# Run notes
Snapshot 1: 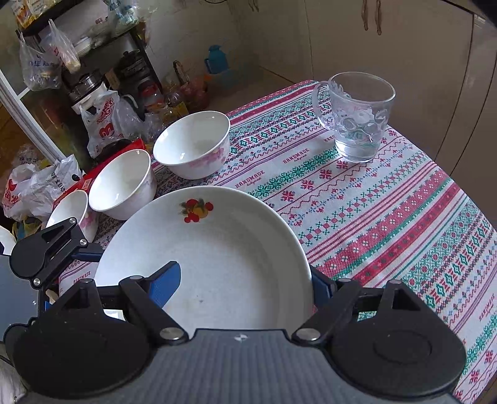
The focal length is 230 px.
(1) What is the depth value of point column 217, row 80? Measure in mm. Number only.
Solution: 1380
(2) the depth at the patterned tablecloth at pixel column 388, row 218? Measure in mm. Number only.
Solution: 218
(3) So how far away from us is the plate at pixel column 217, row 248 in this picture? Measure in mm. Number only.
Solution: 163
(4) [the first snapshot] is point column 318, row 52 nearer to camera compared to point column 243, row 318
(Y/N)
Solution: N
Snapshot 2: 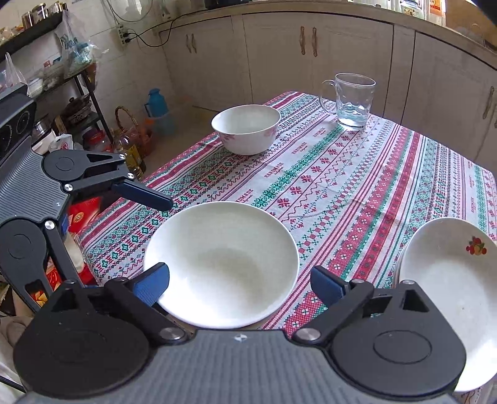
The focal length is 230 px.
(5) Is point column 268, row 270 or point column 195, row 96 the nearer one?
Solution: point column 268, row 270
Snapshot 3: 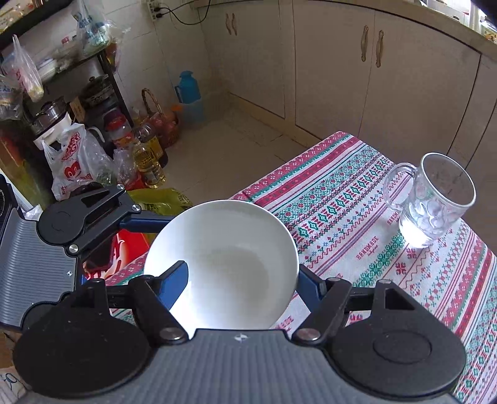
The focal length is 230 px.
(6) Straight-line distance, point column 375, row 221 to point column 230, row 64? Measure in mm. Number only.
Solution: 1403
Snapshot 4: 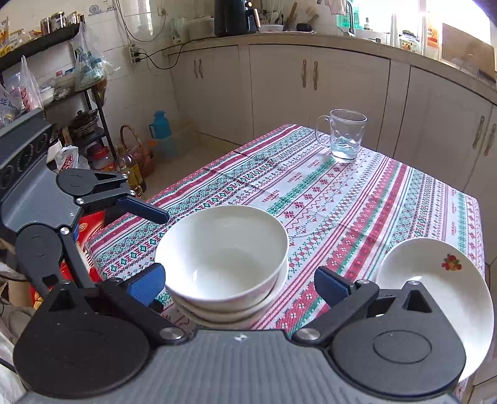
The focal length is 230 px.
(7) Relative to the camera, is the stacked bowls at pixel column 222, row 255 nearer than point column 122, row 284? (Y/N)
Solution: N
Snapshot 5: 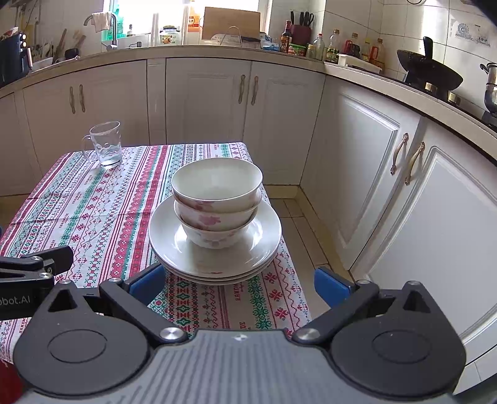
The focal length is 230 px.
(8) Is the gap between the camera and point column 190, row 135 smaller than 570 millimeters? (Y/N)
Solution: N
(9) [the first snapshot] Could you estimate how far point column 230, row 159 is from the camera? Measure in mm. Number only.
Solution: 325
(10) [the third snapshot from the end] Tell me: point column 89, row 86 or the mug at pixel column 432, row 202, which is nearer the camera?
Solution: mug at pixel column 432, row 202
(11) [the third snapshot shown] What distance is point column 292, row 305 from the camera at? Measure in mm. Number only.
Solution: 221
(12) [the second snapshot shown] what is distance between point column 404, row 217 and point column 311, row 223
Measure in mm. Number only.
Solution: 128
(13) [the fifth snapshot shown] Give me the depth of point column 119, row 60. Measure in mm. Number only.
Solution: 729
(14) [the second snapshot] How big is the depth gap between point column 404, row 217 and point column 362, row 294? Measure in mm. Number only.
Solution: 164
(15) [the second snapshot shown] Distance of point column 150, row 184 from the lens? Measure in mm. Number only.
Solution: 349
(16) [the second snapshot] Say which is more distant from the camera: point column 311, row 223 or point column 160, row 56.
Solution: point column 160, row 56
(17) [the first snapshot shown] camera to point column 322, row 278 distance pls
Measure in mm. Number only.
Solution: 109
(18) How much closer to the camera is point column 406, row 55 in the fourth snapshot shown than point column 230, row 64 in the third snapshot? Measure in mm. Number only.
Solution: 730
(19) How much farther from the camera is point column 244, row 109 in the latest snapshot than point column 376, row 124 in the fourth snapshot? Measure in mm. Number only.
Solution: 192
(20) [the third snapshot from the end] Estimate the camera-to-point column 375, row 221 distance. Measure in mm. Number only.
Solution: 262
